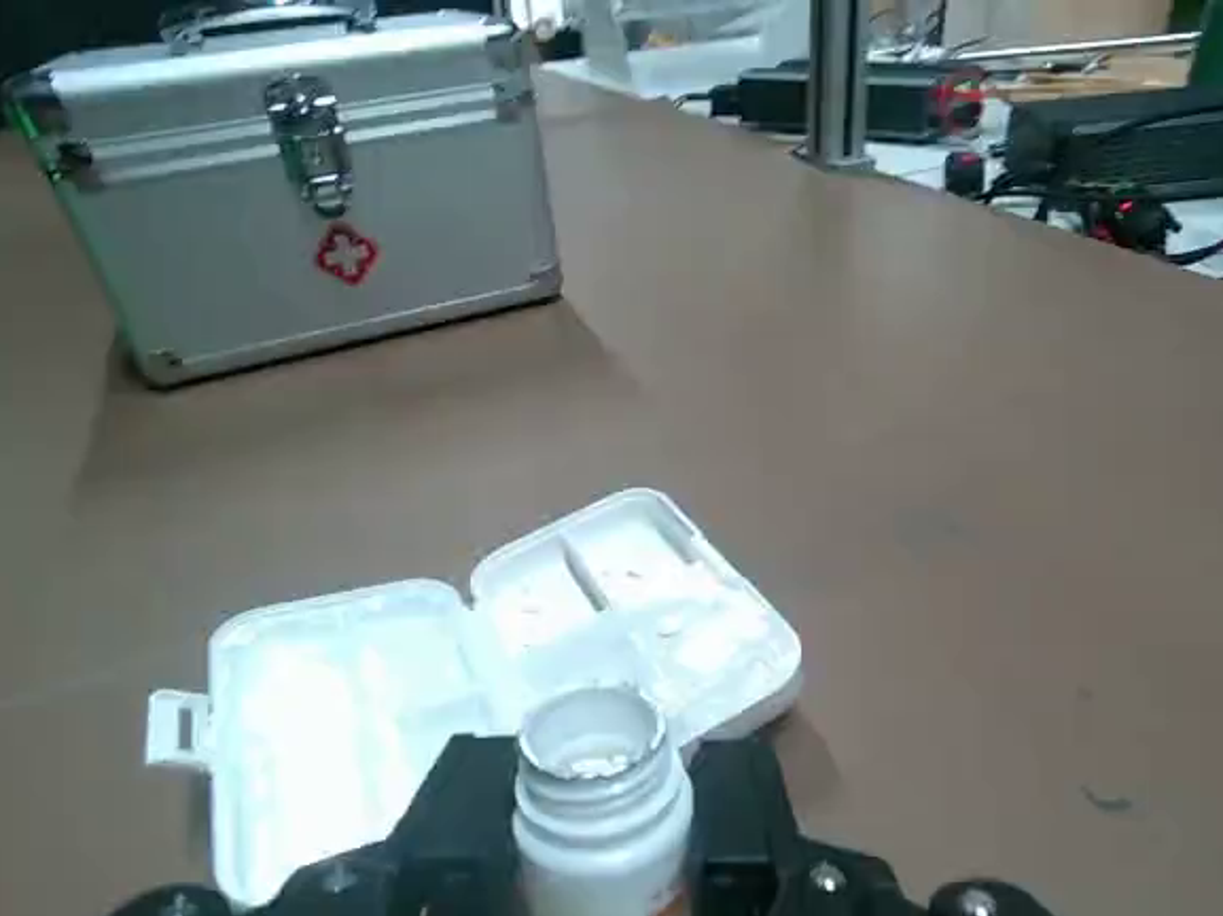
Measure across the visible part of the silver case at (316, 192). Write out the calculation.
Real size: about 23.9 cm
Endpoints: (77, 226), (541, 161)
Size in pixels = sqrt((541 - 77)^2 + (226 - 161)^2) = 469 px
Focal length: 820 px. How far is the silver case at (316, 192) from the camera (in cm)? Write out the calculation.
Distance from the camera = focal length * real size / size in pixels = 820 * 23.9 / 469 = 41.8 cm
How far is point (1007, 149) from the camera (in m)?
0.688
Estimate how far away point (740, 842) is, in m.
0.114
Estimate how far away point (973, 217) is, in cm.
60.4
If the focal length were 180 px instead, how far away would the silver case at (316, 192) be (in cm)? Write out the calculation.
Distance from the camera = focal length * real size / size in pixels = 180 * 23.9 / 469 = 9.2 cm
